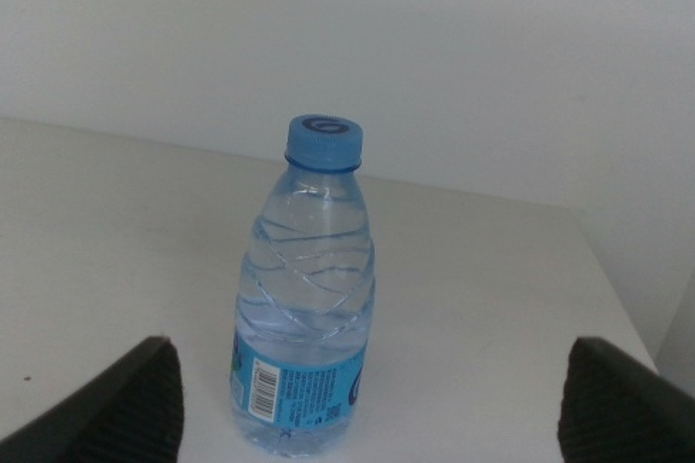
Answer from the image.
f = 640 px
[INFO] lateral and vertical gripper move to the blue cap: 1.5 cm to the left, 0.6 cm up.
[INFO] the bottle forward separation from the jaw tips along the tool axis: 14.5 cm.
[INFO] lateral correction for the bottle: 2.3 cm to the left.
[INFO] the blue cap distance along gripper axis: 15.8 cm.
